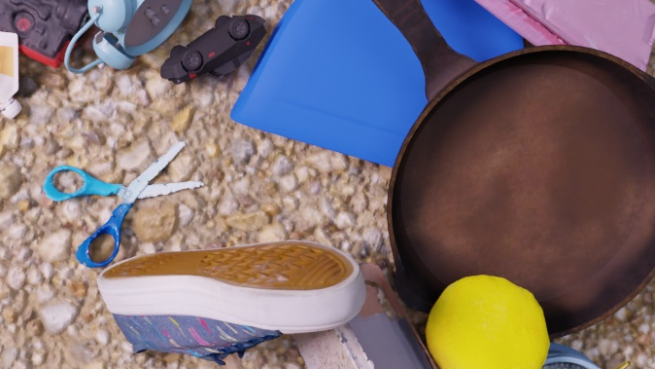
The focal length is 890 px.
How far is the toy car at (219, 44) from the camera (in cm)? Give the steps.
Edges: (169, 80), (264, 18)
Physical size ≈ 9.0 cm
Size in pixels = √((264 - 169)² + (80 - 18)²) = 113 px
Depth = focal length · physical size / size in pixels = 890 · 9.0 / 113 = 70.9 cm
